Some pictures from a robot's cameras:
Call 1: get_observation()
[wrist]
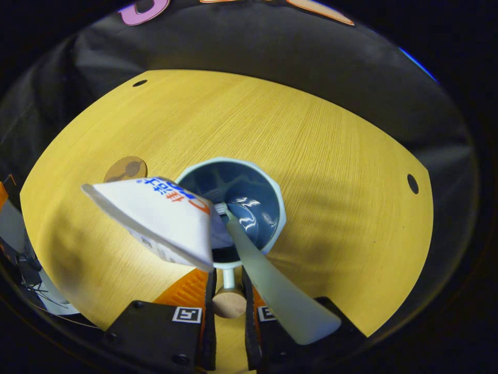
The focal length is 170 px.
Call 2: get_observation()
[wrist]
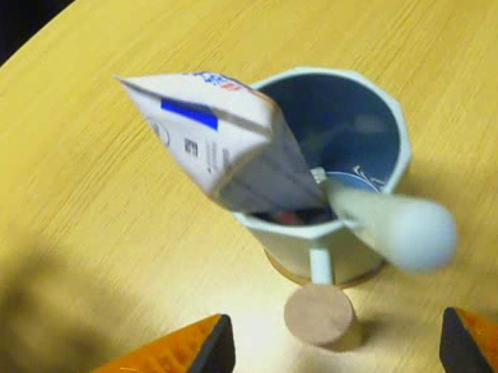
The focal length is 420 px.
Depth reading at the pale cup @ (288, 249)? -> 14.3 centimetres
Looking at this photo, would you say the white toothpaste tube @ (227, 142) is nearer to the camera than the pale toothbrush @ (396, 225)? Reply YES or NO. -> NO
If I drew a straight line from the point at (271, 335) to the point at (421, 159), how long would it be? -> 14.6 centimetres
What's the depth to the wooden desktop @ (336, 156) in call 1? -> 24.6 centimetres
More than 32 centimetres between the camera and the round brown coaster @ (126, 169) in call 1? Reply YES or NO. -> NO
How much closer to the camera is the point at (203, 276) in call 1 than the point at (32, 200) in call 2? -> 21.0 centimetres
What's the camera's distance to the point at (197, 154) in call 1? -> 22.3 centimetres
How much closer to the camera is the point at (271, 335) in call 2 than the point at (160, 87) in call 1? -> 11.1 centimetres
